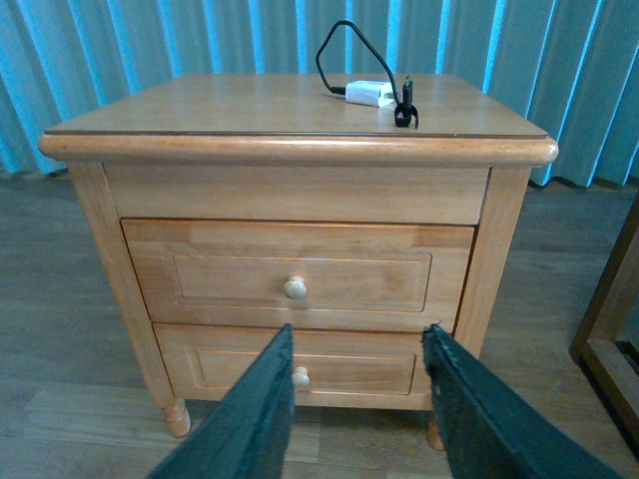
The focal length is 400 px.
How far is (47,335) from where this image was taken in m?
0.87

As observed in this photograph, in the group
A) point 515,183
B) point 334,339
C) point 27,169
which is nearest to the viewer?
point 515,183

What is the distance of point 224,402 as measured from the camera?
7.1 cm

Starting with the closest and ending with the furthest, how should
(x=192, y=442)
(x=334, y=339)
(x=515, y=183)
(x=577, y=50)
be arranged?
(x=192, y=442) → (x=515, y=183) → (x=334, y=339) → (x=577, y=50)

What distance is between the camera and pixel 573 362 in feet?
2.57

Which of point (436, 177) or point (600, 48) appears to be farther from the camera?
point (600, 48)

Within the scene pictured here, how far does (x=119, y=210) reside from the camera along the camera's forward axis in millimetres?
429

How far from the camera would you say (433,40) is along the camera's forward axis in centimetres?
128.5

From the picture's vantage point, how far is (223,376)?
56.7 centimetres

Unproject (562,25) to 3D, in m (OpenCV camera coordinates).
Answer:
(0.762, -0.688, 1.235)

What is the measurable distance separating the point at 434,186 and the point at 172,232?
0.932ft

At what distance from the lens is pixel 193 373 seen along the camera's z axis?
56.8 cm

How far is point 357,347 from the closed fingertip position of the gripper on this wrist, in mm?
429

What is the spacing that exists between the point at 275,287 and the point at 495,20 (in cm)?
123.7

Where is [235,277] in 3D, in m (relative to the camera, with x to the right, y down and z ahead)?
(-0.099, 0.039, 0.467)

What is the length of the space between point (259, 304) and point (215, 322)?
0.226ft

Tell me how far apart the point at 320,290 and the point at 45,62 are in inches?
60.86

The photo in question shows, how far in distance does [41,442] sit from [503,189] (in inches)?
31.60

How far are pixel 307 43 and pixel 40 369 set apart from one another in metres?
1.19

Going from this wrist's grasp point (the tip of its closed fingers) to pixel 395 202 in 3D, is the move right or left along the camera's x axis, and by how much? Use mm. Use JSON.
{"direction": "right", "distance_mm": 69}

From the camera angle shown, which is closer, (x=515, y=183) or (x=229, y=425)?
(x=229, y=425)

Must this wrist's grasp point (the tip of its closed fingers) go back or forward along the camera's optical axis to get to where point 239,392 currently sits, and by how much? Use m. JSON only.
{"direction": "back", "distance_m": 0.027}

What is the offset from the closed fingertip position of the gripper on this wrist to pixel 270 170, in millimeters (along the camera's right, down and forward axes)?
(-57, -96, 292)

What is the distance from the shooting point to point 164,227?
1.432 feet

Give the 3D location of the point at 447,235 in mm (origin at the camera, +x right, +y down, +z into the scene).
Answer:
(134, -10, 415)

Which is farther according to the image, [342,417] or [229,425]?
[342,417]

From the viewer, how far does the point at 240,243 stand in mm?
441
